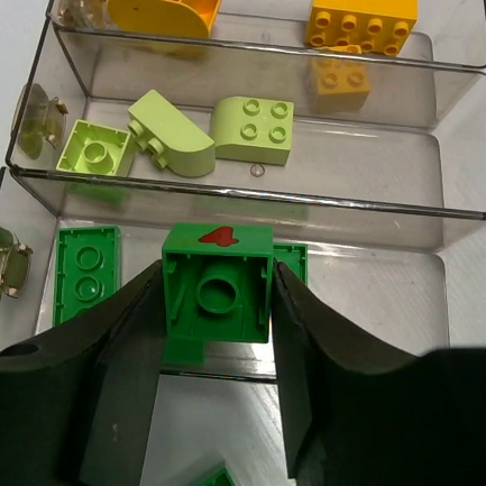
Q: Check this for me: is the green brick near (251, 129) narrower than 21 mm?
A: no
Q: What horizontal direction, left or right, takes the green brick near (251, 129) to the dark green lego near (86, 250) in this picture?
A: left
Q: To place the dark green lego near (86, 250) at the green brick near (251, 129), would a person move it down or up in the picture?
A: up
